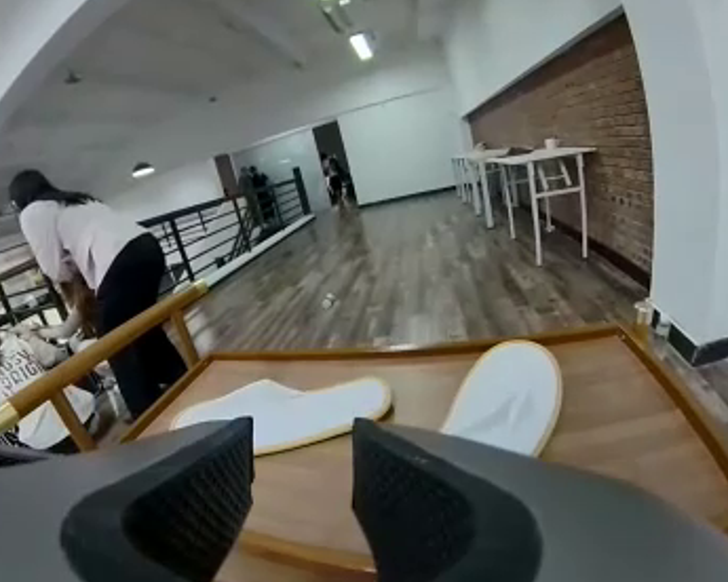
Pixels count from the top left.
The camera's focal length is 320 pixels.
Estimate how far from the lens the surface at <600, 287> is. (in m)
Answer: 1.73
camera to the surface at <336, 412> distance pls
(in m)
Answer: 0.35
Find the distance between the surface at <336, 412> and the surface at <600, 287>. (in m)
Answer: 1.99
distance camera the surface at <410, 3>
(in m)
Answer: 3.41
